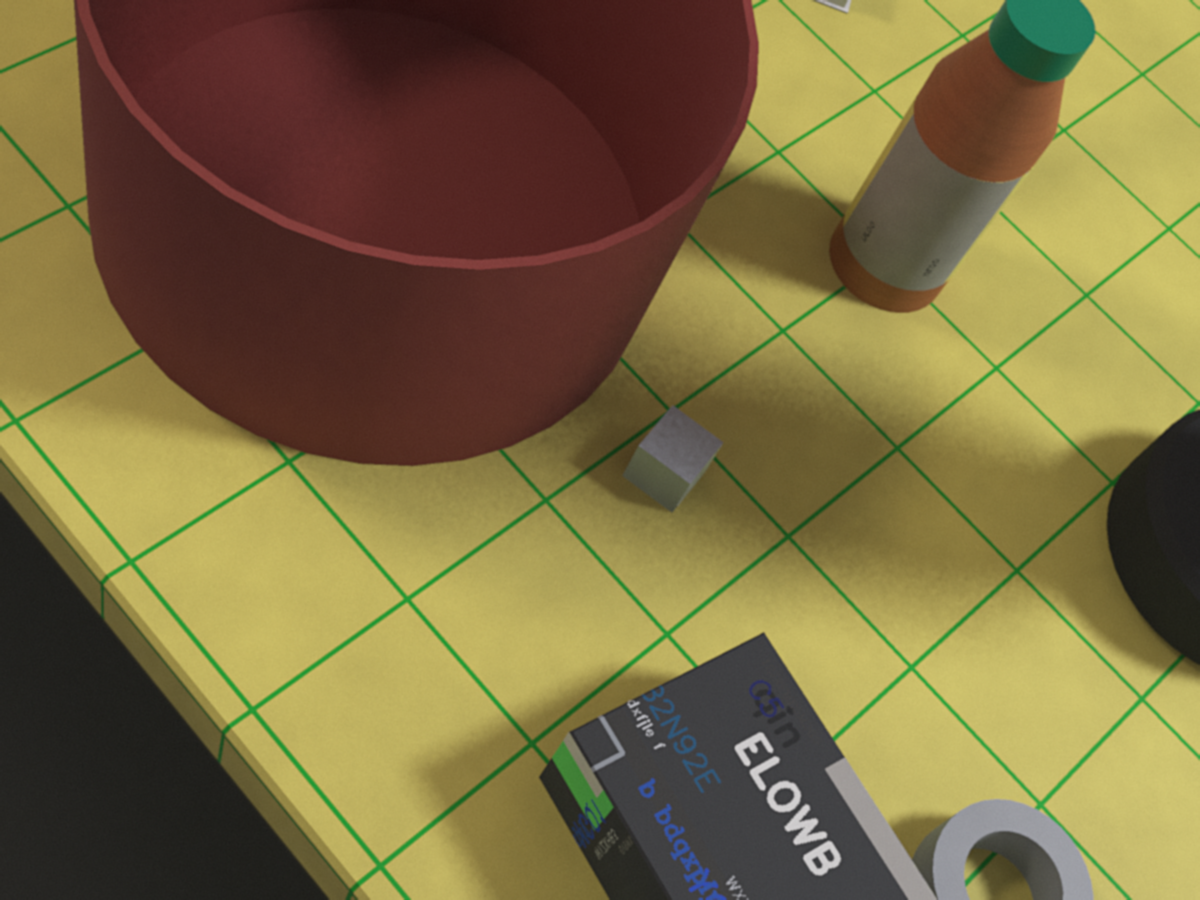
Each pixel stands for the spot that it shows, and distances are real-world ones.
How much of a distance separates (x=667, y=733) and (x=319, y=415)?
0.143m

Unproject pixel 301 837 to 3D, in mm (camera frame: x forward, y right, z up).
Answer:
(483, -86, -111)

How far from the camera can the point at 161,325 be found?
512 mm

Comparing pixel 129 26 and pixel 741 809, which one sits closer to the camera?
pixel 741 809

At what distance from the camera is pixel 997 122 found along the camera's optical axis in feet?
1.762

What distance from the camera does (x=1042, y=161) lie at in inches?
26.77

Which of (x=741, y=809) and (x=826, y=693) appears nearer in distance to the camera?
(x=741, y=809)

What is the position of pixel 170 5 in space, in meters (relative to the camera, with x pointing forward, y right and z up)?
(0.567, -0.145, 0.150)

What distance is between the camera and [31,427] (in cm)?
51.5

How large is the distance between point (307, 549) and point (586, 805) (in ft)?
0.390

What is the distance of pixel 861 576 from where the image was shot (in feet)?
1.845

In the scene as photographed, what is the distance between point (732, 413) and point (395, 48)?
0.186m

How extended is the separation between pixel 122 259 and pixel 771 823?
254mm

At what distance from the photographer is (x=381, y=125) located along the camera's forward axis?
0.600m

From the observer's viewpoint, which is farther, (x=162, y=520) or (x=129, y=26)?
(x=129, y=26)

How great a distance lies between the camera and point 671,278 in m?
0.604

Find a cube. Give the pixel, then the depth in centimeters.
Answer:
(672, 458), 54.2 centimeters

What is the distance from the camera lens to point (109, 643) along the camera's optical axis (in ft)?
4.347
